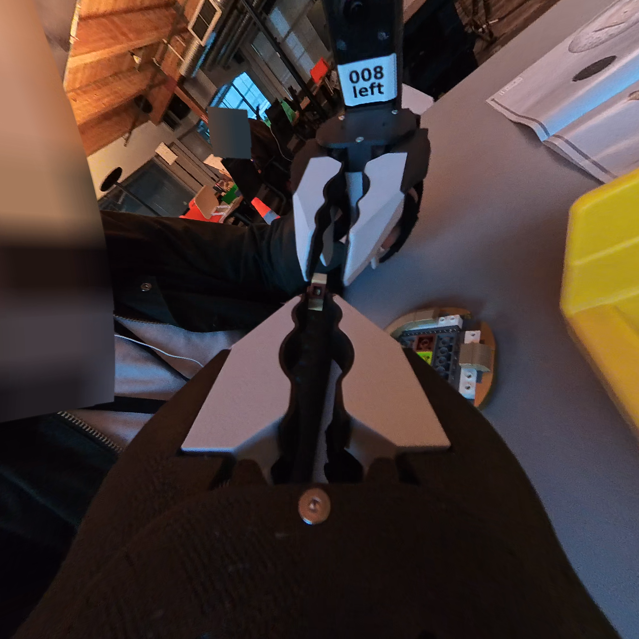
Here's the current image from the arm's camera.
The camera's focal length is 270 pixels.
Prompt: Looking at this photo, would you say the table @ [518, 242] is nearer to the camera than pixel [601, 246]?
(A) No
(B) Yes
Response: A

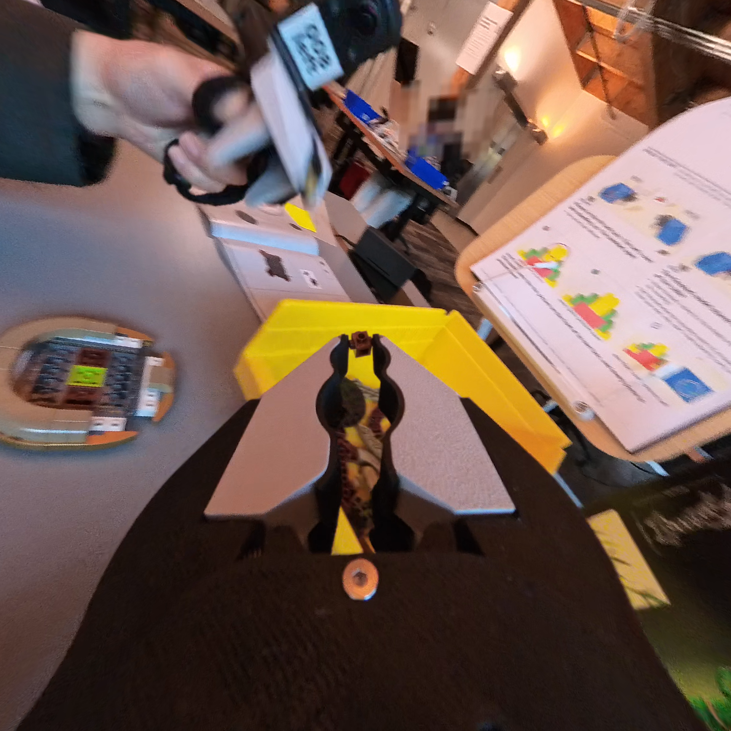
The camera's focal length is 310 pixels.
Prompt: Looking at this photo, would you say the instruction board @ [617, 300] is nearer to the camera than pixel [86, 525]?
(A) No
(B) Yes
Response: A

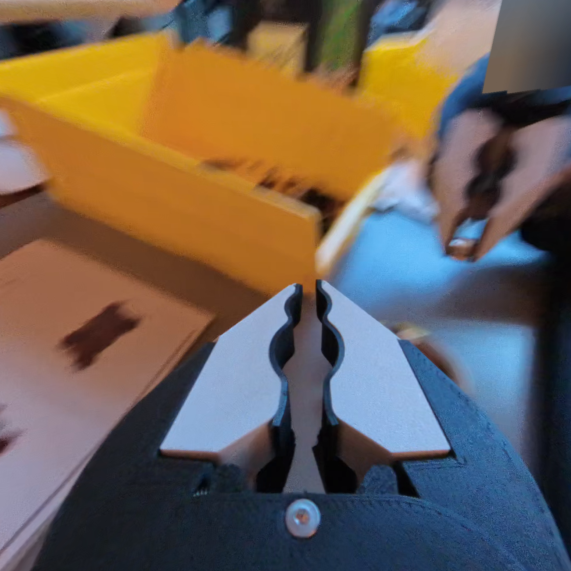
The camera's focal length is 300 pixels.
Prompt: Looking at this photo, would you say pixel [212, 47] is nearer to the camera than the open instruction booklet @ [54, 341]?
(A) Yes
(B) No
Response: B

